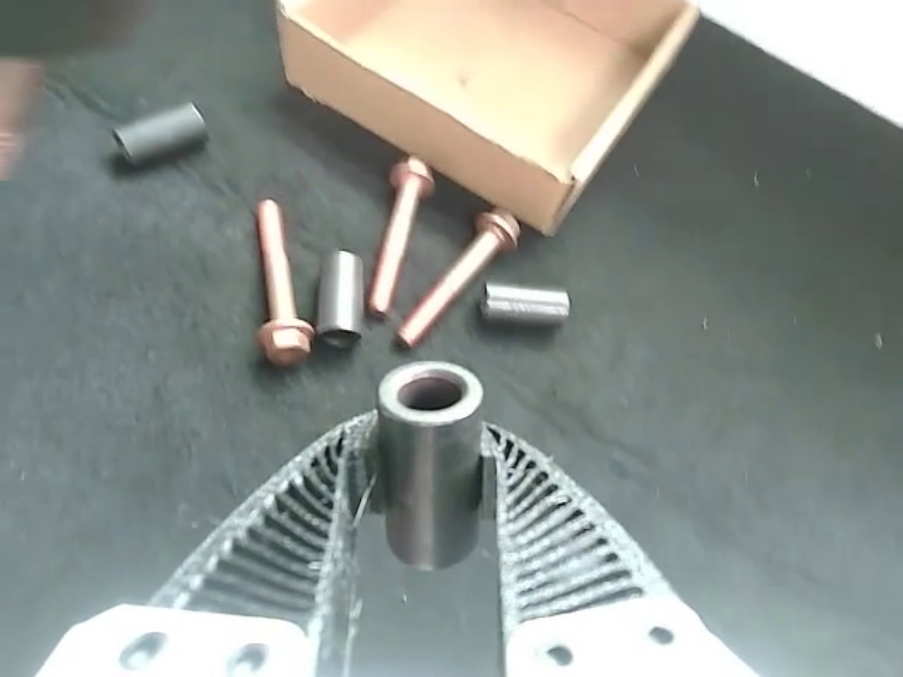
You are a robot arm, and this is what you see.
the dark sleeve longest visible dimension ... 4 centimeters
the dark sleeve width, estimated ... 2 centimeters
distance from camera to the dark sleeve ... 12 centimeters
